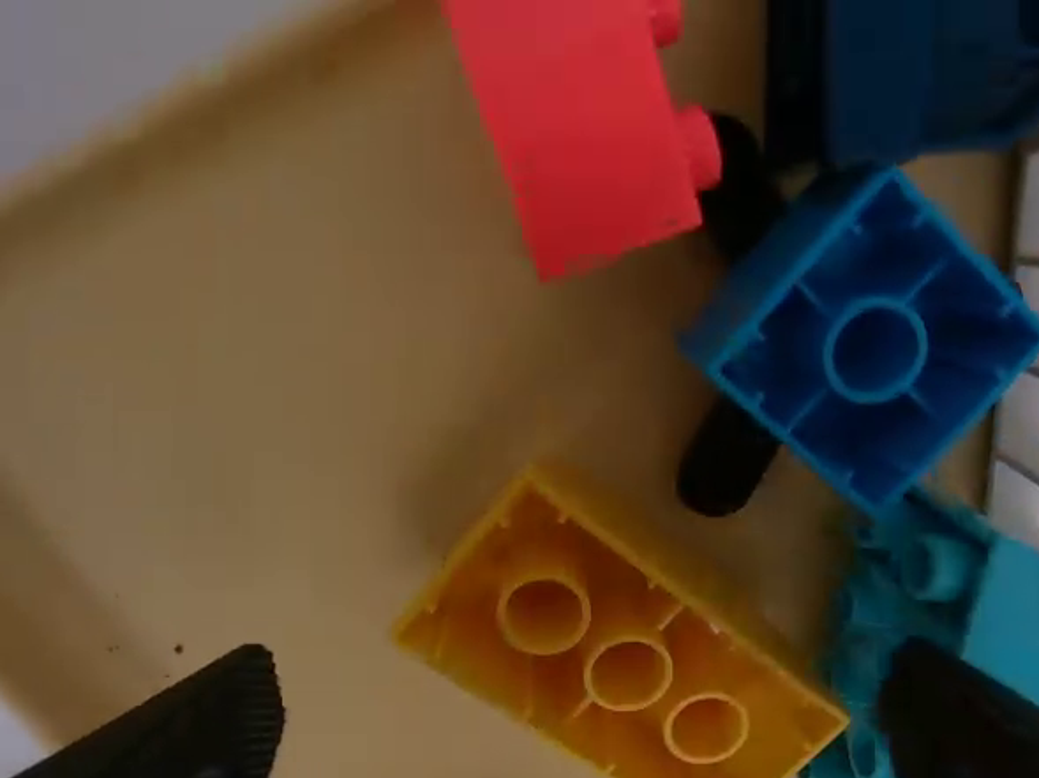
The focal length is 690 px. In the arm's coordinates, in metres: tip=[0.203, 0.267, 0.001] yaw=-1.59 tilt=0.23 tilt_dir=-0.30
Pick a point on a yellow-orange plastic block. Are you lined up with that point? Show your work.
Yellow-orange plastic block: at (632, 671)
Spot straight below the gripper: (577, 634)
Error right in the picture ≈ 0.009 m
Error up in the picture ≈ -0.009 m
Picture right, in the arm's axes = (cos(yaw), sin(yaw)) = (cos(-1.59), sin(-1.59)) = (-0.019, -1.000)
Picture up, in the arm's axes = (-sin(yaw), cos(yaw)) = (1.000, -0.019)
Move = error right × picture right + error up × picture up = 0.009 × (-0.019, -1.000) + (-0.009) × (1.000, -0.019) = (-0.009, -0.009) m
New position = tip + move = (0.203, 0.267) + (-0.009, -0.009) = (0.194, 0.258) m
Length of the move = √((-0.009)² + (-0.009)²) = 0.013 m
Lined up (within 0.02 m)? 0.013 < 0.02, so yes
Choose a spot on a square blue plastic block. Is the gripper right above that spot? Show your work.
Square blue plastic block: at (875, 351)
Spot straight below the gripper: (577, 634)
Error right in the picture ≈ 0.041 m
Error up in the picture ≈ 0.044 m
Picture right, in the arm's axes = (cos(yaw), sin(yaw)) = (cos(-1.59), sin(-1.59)) = (-0.019, -1.000)
Picture up, in the arm's axes = (-sin(yaw), cos(yaw)) = (1.000, -0.019)
Move = error right × picture right + error up × picture up = 0.041 × (-0.019, -1.000) + 0.044 × (1.000, -0.019) = (0.043, -0.042) m
New position = tip + move = (0.203, 0.267) + (0.043, -0.042) = (0.246, 0.225) m
Length of the move = √(0.043² + (-0.042)²) = 0.060 m
Lined up (within 0.02 m)? 0.060 ≥ 0.02, so no
